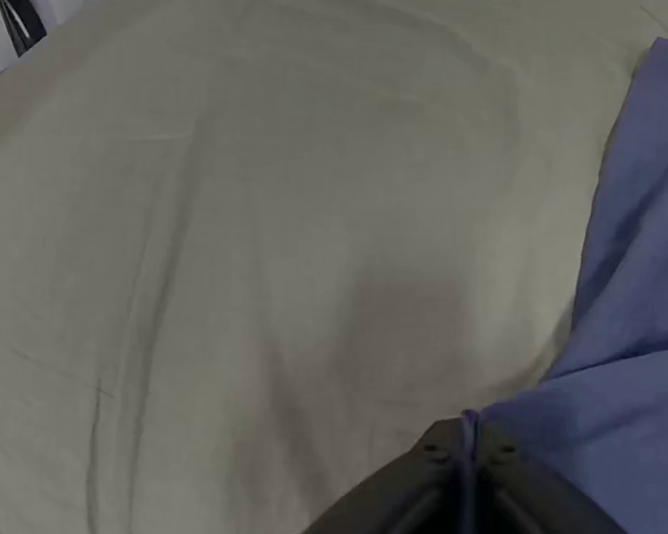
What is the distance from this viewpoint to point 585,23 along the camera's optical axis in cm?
29.0

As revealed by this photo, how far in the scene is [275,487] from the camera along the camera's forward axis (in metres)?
0.134

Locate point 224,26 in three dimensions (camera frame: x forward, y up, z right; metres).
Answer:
(0.334, 0.213, -0.115)

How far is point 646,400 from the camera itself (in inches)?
4.65

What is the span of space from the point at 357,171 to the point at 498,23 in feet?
0.723

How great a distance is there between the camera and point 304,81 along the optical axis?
0.845 ft

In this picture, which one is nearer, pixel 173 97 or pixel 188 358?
pixel 188 358

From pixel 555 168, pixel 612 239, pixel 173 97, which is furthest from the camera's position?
pixel 173 97

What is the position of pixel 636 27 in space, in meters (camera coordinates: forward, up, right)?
(0.290, 0.259, 0.293)

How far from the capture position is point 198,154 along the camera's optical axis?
231 millimetres

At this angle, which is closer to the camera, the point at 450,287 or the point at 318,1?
the point at 450,287

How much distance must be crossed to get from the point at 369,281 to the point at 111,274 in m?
0.132

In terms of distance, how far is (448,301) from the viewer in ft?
0.520

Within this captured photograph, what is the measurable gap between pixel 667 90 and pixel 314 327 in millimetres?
275

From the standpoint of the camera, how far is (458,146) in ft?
0.673

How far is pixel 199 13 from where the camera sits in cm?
36.9

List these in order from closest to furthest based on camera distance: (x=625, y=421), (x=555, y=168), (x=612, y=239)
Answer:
(x=625, y=421) → (x=612, y=239) → (x=555, y=168)

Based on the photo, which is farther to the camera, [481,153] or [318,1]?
[318,1]

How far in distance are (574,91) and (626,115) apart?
0.044m

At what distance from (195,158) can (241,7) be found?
234 mm

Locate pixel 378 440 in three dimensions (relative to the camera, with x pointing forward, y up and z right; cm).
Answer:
(13.6, -6.1, 1.3)

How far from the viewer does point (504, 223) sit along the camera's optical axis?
174 mm

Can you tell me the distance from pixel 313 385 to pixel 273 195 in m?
0.098
